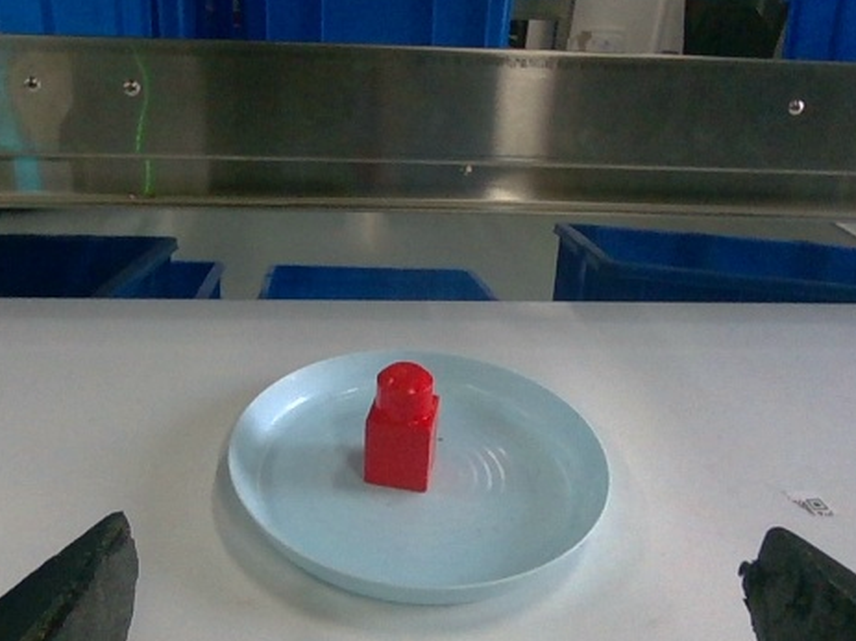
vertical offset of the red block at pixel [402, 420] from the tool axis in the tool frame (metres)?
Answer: The TCP, moving up or down in the gripper's own frame to center on the red block at pixel [402, 420], needs to go 0.12 metres down.
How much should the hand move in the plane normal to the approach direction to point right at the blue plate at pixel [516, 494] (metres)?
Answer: The alignment correction needed for the blue plate at pixel [516, 494] in the gripper frame is 0.06 metres right and 0.16 metres down.
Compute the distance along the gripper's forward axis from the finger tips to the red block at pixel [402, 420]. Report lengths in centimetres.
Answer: The red block at pixel [402, 420] is 21 centimetres ahead.
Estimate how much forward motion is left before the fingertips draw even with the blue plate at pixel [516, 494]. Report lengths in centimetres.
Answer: Something like 21 centimetres.
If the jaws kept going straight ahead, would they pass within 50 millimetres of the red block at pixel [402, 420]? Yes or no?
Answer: no
